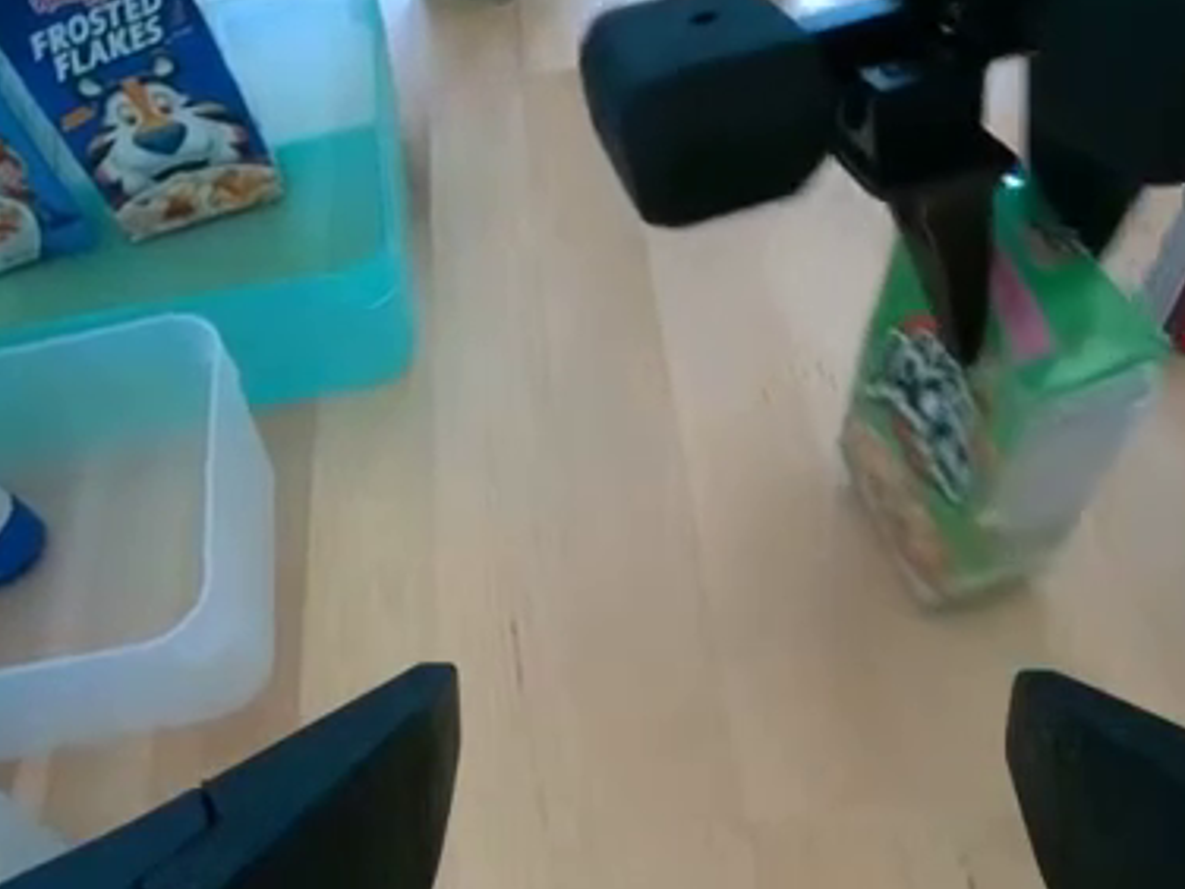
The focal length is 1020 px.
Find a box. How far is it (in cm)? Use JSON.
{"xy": [92, 17], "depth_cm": 37.5}
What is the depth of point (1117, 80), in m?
0.173
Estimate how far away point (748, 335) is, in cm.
40.5
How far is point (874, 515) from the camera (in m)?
0.351
